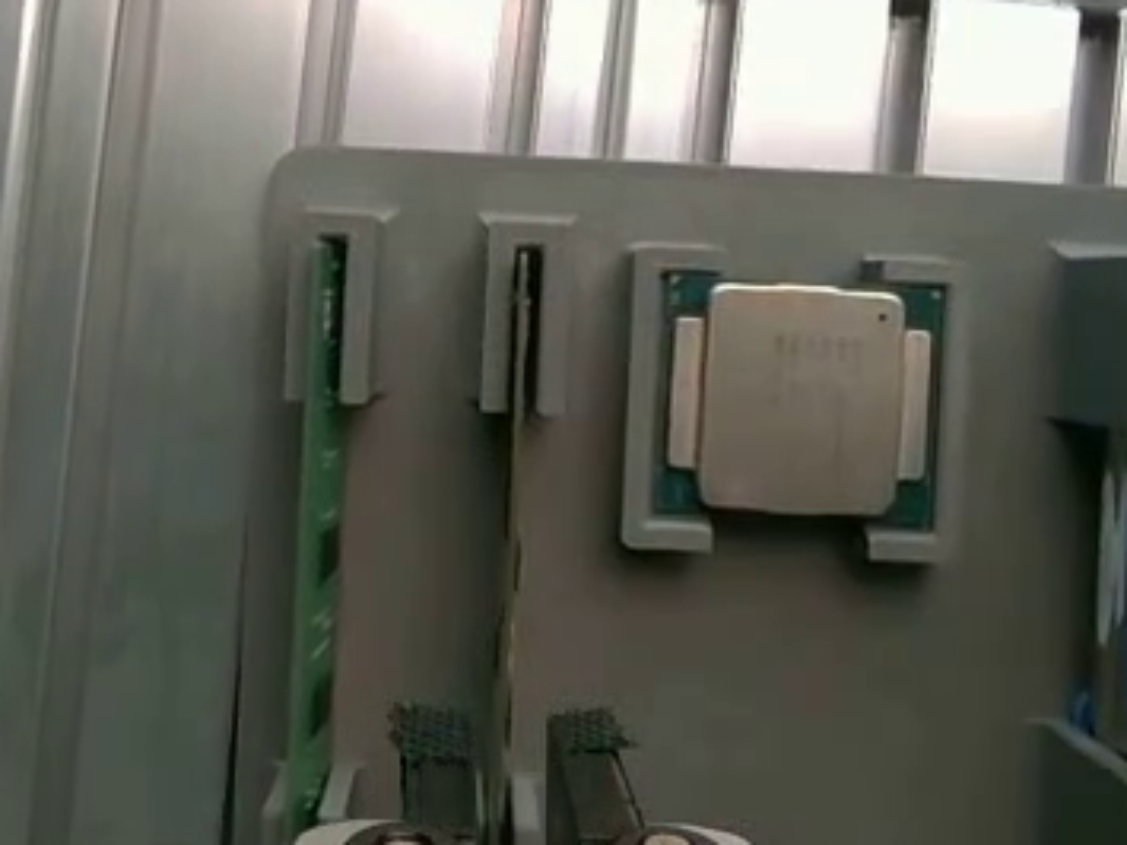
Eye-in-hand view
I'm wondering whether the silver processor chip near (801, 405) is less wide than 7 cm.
Yes.
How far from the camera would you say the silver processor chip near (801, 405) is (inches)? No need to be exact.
9 in.
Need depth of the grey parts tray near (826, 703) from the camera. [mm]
249 mm.
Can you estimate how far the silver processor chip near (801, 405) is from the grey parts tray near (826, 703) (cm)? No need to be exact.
6 cm.
